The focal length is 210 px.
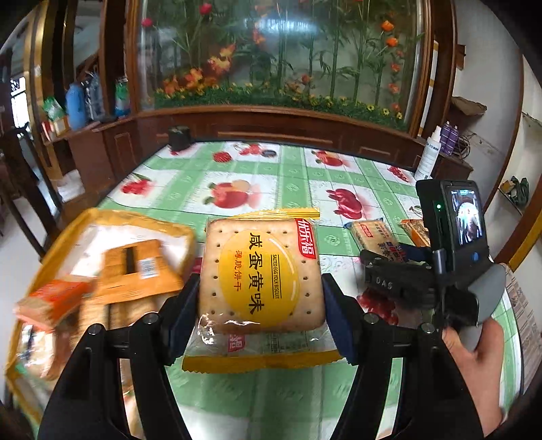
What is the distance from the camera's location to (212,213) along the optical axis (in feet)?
1.023

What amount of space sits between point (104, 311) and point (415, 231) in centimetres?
42.4

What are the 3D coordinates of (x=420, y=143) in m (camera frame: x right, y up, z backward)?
(1.047, 0.519, -0.999)

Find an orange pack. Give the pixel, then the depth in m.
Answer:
[139, 267], 0.166 m

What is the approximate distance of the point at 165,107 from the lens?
104.7cm

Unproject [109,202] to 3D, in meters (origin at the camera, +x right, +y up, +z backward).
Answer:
(-0.273, 0.036, -0.303)

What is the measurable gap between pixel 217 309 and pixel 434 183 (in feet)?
0.553

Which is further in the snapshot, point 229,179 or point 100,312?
point 229,179

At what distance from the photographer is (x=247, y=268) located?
104 mm

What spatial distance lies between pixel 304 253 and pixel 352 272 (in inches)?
6.40

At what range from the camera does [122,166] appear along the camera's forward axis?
3.812 feet

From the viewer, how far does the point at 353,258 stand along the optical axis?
25.5cm

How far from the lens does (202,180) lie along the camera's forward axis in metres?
0.382

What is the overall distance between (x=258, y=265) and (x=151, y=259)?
0.414 ft

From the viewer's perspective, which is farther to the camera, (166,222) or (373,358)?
(166,222)

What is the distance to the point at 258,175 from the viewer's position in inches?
15.96

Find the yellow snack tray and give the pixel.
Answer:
(68,230)

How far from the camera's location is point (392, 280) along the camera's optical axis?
0.488 ft

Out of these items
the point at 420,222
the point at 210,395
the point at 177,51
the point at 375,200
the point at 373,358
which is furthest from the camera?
the point at 177,51
